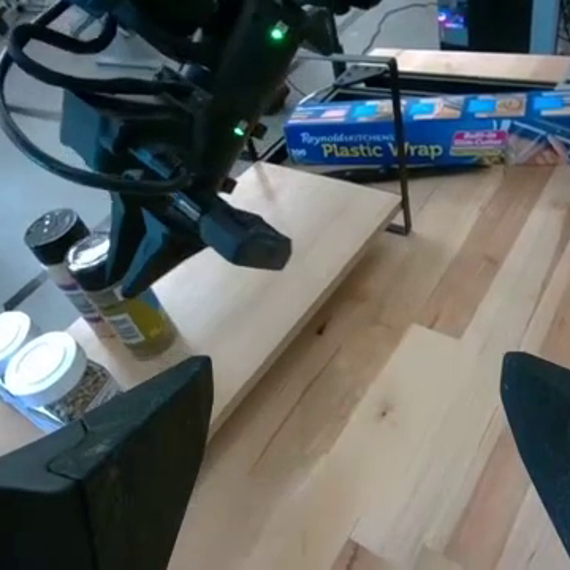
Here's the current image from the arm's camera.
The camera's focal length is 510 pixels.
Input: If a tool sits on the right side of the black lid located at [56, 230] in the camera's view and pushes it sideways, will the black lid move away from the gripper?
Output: Yes
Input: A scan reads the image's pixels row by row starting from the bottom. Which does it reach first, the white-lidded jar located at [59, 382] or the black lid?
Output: The white-lidded jar
